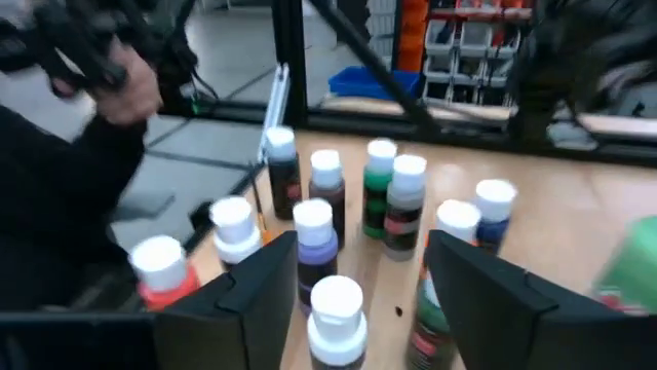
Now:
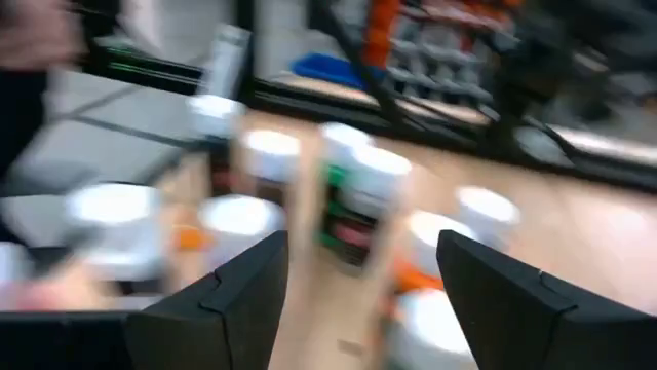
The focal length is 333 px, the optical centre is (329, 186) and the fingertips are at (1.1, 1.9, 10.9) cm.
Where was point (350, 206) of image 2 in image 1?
[391, 203]
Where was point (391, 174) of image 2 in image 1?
[417, 176]
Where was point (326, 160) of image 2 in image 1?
[367, 168]
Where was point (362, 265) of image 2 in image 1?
[404, 249]
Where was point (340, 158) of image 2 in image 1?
[378, 167]
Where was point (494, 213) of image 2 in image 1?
[501, 199]
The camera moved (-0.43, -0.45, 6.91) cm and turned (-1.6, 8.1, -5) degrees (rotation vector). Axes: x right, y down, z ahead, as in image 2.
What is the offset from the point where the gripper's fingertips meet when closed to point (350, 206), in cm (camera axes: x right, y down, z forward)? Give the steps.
Same point in image 1: (391, 203)
Lens distortion: small
With the camera's turn undone = (391, 203) rotated by (1.6, -8.1, 5) degrees = (342, 197)
Shift in y = 197 − 206 = -9 px, too small to triangulate
Depth by eye ≈ 22.8 cm
Right of the camera = (x − centre x) × depth / focal length = (350 − 329) × 22.8 / 333 = 1.4 cm
Down from the camera = (y − centre y) × depth / focal length = (206 − 186) × 22.8 / 333 = 1.4 cm
Offset = (right, down, depth) − fingertips = (1.4, 1.4, 22.8) − (1.1, 1.9, 10.9) = (0.3, -0.5, 11.9) cm
Between the fingers? no
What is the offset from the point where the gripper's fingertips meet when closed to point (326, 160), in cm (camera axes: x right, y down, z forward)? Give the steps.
Same point in image 1: (367, 168)
Lens distortion: small
With the camera's turn undone = (367, 168) rotated by (1.6, -8.1, 5) degrees = (322, 160)
Shift in x = 322 − 326 = -4 px, too small to triangulate
Depth by eye ≈ 24.3 cm
Right of the camera = (x − centre x) × depth / focal length = (326 − 329) × 24.3 / 333 = -0.2 cm
Down from the camera = (y − centre y) × depth / focal length = (160 − 186) × 24.3 / 333 = -1.9 cm
Offset = (right, down, depth) − fingertips = (-0.2, -1.9, 24.3) − (1.1, 1.9, 10.9) = (-1.3, -3.8, 13.4) cm
Between the fingers? no
